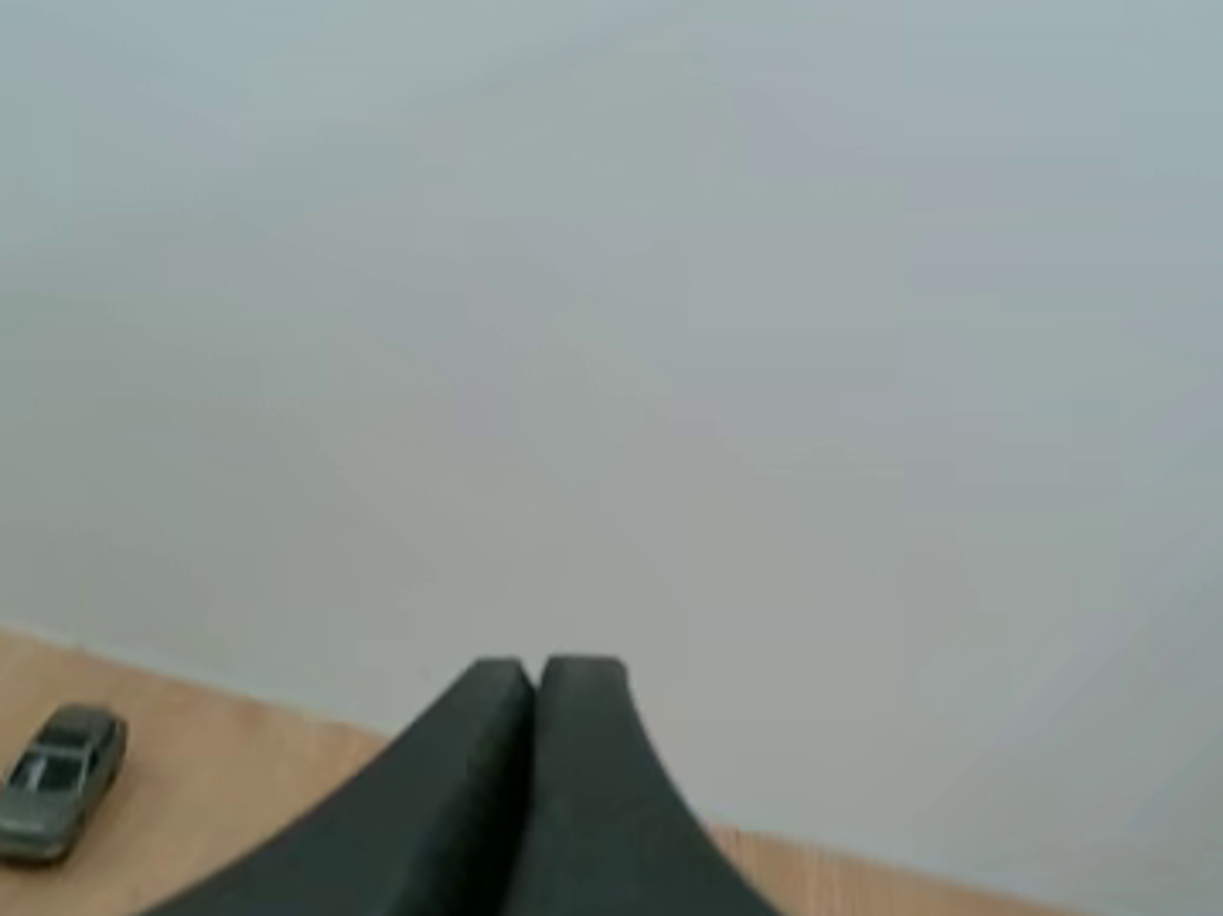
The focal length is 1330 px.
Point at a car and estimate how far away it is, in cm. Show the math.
Position in the image: (39, 815)
Edge pixels: (15, 763), (93, 812)
Apparent size = sqrt((93 - 15)**2 + (812 - 763)**2) = 92 px
Actual size ~ 2.8 cm
Depth = focal length * actual size / apparent size = 1330 * 2.8 / 92 = 40.5 cm
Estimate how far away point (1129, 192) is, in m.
0.457
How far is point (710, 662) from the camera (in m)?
0.500
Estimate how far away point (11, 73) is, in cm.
44.9
